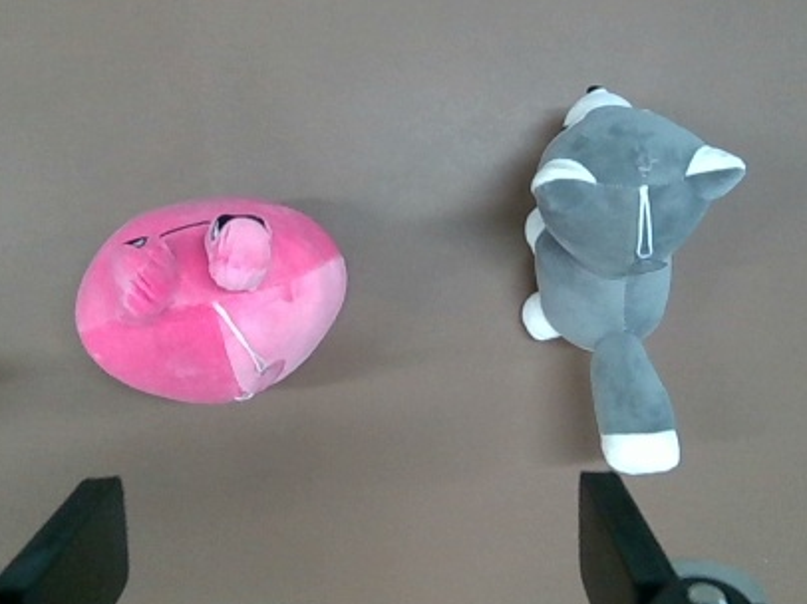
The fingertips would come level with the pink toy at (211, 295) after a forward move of 31.6 cm.
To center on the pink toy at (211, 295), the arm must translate left.
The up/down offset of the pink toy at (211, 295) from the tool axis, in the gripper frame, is 3.1 cm down.
